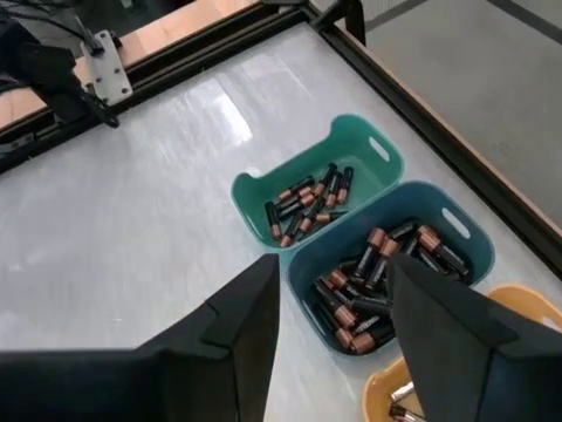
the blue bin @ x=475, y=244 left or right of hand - right
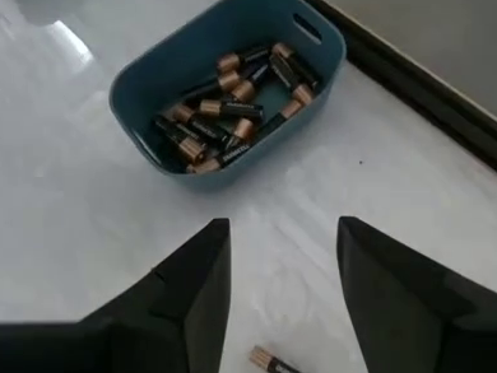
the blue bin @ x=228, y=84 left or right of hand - left
